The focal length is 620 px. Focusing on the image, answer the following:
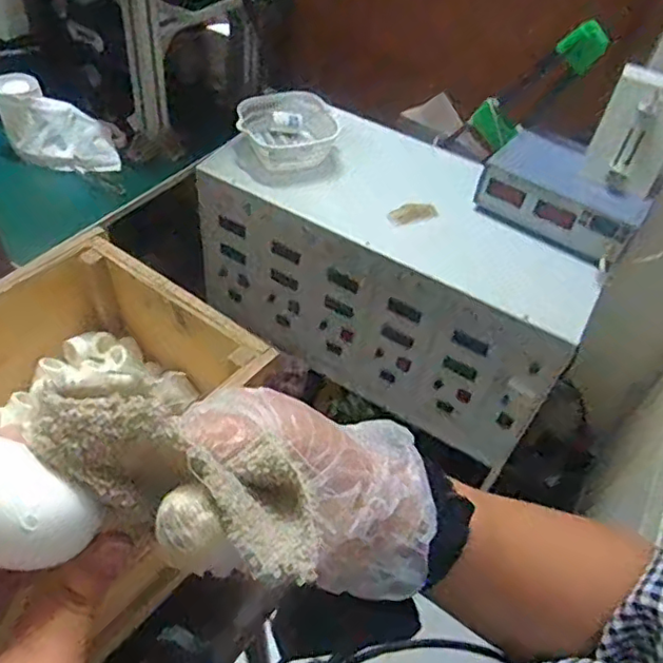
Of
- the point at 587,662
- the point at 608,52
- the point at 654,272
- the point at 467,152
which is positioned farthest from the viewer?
the point at 467,152

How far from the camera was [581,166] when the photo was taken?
1107mm

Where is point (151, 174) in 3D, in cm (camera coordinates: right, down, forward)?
(-35.0, -30.5, 117.2)

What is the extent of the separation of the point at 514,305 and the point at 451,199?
23.1 centimetres

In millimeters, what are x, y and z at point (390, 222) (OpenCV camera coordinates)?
(102, -189, 1065)

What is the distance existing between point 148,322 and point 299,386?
0.612 m

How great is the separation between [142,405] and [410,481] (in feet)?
0.404

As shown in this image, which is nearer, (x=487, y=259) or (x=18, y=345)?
(x=18, y=345)

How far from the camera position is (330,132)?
115.7 cm

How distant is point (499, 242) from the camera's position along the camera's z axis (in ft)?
3.413

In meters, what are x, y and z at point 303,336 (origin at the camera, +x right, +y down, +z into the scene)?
(-0.060, 0.010, 1.278)

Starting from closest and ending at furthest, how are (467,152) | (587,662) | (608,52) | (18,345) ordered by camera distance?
(587,662), (18,345), (608,52), (467,152)

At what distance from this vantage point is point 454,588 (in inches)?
13.60

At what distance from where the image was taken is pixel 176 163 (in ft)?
3.816

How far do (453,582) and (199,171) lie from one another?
93.4 centimetres

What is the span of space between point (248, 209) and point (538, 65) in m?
0.587

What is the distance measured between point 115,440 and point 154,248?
1.102 metres

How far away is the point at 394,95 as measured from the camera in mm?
1311

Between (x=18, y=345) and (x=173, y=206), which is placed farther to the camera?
(x=173, y=206)

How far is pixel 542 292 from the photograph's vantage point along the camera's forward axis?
97.7 centimetres

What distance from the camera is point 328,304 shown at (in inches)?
46.48

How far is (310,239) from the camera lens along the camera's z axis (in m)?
1.099

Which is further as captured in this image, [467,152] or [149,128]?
[467,152]
